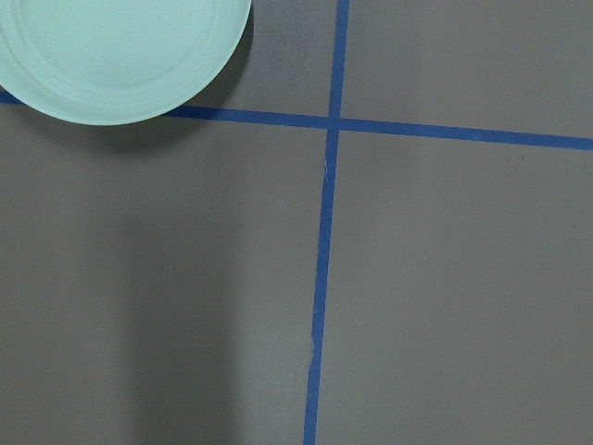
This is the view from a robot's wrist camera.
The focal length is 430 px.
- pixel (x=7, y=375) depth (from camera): 35.5 cm
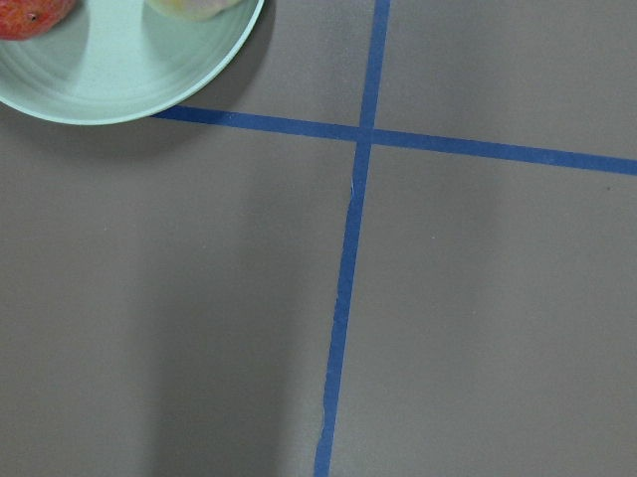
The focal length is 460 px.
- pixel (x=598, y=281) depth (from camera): 30.5 cm
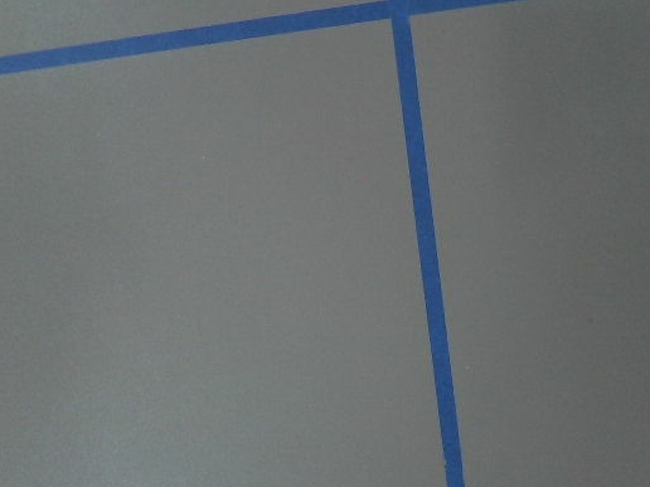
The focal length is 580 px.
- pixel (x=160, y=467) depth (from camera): 35.2 cm
